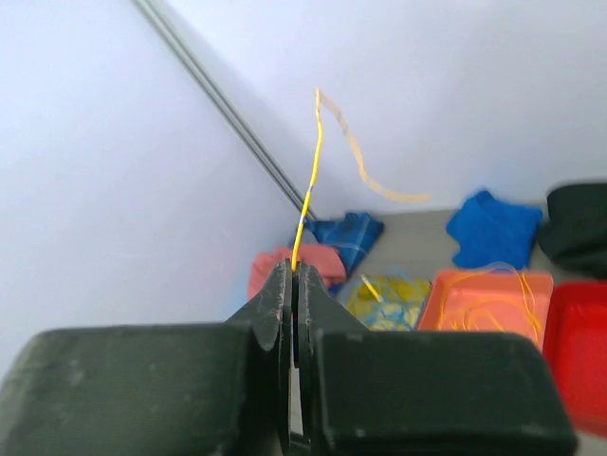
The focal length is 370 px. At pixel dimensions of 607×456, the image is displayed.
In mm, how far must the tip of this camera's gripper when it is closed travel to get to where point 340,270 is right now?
720

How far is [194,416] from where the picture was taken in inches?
1.18

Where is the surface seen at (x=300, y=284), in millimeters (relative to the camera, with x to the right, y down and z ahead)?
(-1, 18, 115)

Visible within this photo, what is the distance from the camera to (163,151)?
86.0cm

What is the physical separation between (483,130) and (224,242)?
2.113ft

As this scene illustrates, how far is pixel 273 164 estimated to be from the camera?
1056mm

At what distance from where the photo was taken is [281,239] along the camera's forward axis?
3.575 ft

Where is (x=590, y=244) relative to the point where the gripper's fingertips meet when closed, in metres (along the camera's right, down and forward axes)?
(0.417, 0.007, 0.384)

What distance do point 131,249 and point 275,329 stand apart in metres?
0.818

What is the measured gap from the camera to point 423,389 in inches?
1.23

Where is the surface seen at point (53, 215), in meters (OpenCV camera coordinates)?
(-0.486, -0.024, 0.712)

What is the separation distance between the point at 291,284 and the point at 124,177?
799 mm

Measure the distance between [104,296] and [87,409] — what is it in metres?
0.848

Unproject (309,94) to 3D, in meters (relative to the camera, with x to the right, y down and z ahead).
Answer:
(0.010, -0.291, 0.812)

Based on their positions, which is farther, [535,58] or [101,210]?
[101,210]

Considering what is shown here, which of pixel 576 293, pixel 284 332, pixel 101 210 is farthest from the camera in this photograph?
pixel 101 210

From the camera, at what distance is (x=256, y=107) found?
3.056 feet

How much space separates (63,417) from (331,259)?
0.852 meters

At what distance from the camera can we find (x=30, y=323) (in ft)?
2.234

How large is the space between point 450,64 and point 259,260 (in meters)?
0.573

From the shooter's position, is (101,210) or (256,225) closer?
(101,210)

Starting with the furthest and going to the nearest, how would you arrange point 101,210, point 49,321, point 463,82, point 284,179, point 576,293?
point 284,179, point 101,210, point 49,321, point 463,82, point 576,293

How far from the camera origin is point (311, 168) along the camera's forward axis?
1002 millimetres

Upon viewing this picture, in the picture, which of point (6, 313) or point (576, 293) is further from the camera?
point (6, 313)

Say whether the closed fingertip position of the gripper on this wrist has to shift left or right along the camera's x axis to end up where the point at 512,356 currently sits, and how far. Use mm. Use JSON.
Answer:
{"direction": "right", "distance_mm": 21}

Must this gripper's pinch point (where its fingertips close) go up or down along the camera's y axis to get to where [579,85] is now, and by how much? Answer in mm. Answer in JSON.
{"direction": "up", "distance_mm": 228}

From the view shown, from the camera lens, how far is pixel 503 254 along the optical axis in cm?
65.7
